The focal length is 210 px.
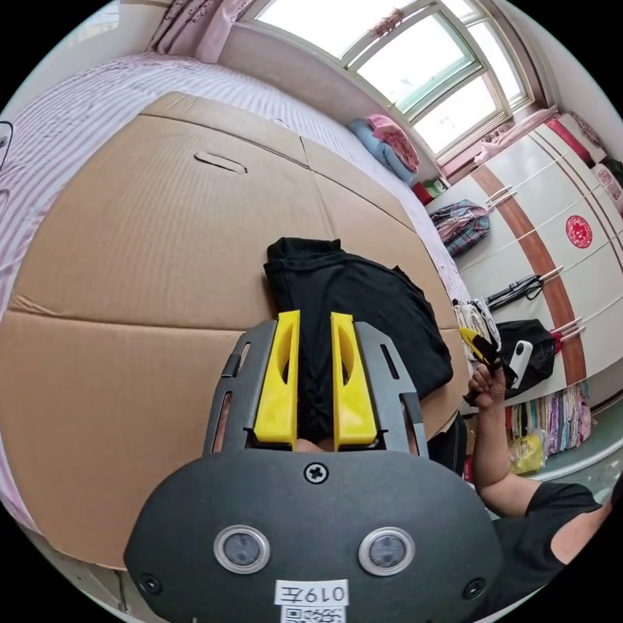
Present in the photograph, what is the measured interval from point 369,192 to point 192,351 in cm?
125.8

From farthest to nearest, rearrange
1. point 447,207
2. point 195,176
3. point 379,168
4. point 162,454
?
point 447,207
point 379,168
point 195,176
point 162,454

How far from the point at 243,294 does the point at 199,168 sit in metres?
0.38

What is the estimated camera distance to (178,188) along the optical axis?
0.35 m

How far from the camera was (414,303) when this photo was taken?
0.74 metres

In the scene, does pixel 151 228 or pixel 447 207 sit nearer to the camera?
pixel 151 228

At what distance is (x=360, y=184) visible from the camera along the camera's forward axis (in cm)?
106.1

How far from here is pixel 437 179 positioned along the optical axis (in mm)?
3260

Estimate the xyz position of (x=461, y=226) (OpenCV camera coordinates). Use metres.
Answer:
(2.434, -1.386, 2.643)

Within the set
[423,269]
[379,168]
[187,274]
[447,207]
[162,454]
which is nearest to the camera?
[162,454]

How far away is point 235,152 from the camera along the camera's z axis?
525 millimetres

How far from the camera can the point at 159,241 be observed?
0.29 meters

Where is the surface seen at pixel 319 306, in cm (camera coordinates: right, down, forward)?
(1.7, -1.2, 44.9)

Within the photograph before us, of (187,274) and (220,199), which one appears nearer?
(187,274)

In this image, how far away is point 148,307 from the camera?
0.830ft

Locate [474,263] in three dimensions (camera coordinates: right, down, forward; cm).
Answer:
(272.9, -81.0, 274.5)

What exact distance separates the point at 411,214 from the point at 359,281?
160.0 cm

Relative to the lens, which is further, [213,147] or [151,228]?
[213,147]

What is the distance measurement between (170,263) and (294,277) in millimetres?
247

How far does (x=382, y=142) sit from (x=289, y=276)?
2.63 m

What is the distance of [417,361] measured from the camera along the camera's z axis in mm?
583

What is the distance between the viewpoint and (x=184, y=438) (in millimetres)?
221

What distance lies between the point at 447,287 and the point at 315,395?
166.5 centimetres
